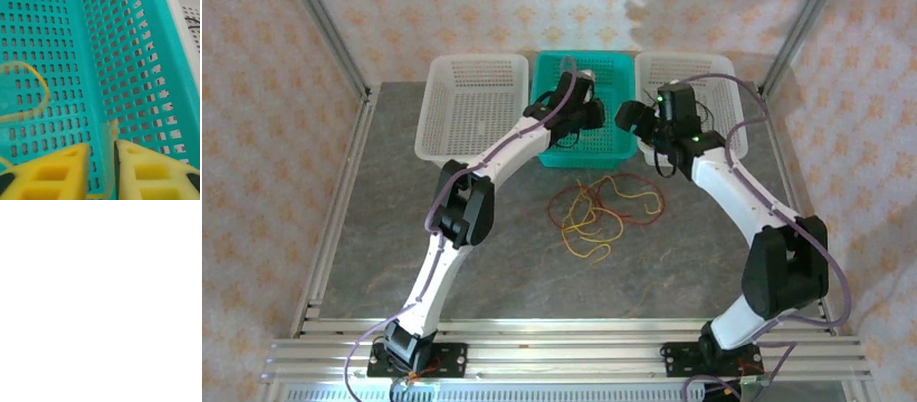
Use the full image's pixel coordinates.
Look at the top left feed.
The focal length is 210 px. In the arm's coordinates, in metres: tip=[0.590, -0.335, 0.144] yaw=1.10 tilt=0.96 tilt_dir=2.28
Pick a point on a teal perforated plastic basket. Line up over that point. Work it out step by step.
Teal perforated plastic basket: at (128, 53)
Where the gripper would land: (44, 157)
Error right in the image ≈ 0.055 m
Error up in the image ≈ 0.090 m
Image right, in the arm's axes = (cos(yaw), sin(yaw)) = (cos(1.10), sin(1.10)) = (0.454, 0.891)
Image up, in the arm's axes = (-sin(yaw), cos(yaw)) = (-0.891, 0.454)
Move = error right · image right + error up · image up = 0.055 · (0.454, 0.891) + 0.090 · (-0.891, 0.454) = (-0.055, 0.090) m
New position = tip + move = (0.590, -0.335) + (-0.055, 0.090) = (0.535, -0.245) m
Length of the move = √((-0.055)² + 0.090²) = 0.105 m
Lined up before moving (within 0.02 m)? 0.105 ≥ 0.02, so no
